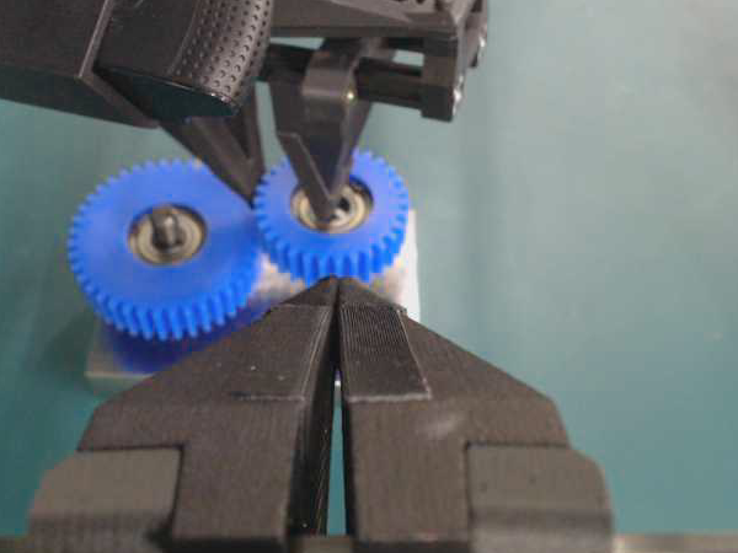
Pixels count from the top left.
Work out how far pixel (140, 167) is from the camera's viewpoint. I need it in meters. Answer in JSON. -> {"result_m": 0.353}
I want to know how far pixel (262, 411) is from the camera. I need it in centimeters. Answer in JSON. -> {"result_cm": 8.4}
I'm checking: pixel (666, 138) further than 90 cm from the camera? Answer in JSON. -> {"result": false}
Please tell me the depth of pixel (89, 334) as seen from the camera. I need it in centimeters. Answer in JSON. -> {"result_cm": 37.5}
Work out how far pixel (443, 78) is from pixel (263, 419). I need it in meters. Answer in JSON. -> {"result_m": 0.179}
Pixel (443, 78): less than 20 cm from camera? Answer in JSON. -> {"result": false}
